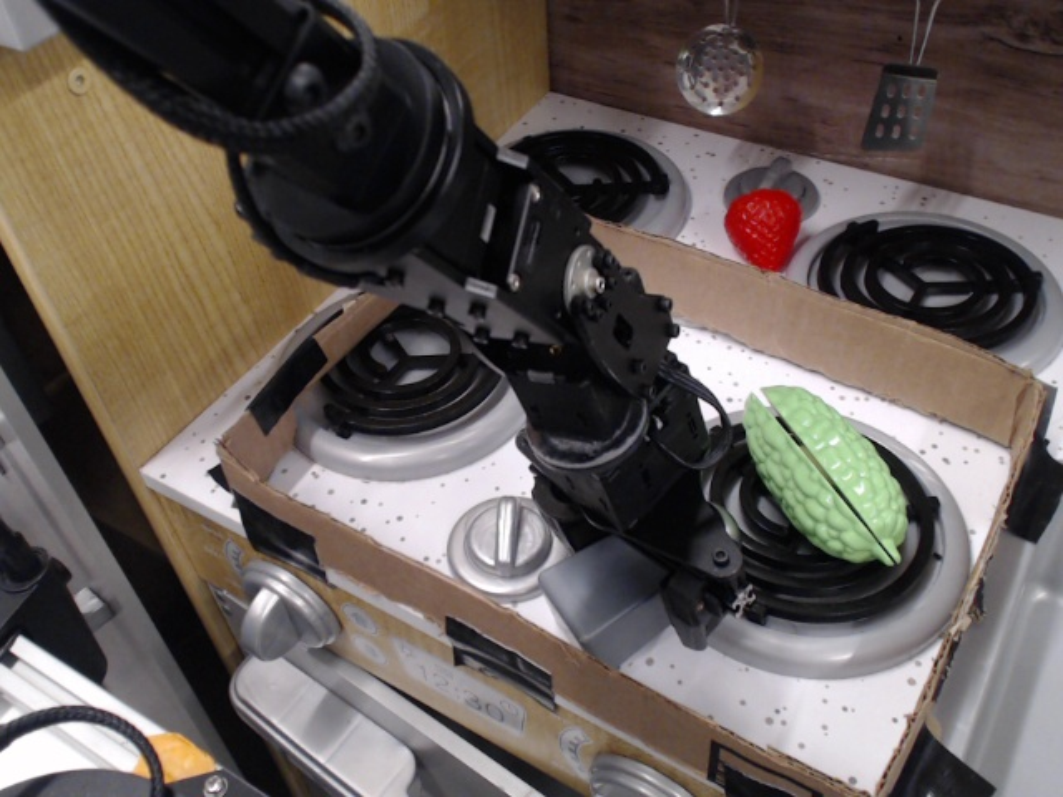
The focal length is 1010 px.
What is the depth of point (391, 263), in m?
0.214
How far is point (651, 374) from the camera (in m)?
0.303
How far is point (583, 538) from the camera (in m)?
0.399
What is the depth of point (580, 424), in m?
0.300
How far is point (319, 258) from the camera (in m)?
0.195
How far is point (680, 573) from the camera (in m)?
0.340
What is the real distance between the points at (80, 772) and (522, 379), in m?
0.159
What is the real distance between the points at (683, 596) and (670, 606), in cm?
1.7
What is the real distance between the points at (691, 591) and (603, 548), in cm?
8.1
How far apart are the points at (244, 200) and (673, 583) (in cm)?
19.5
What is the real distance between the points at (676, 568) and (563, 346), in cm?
10.0
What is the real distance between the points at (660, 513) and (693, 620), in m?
0.039
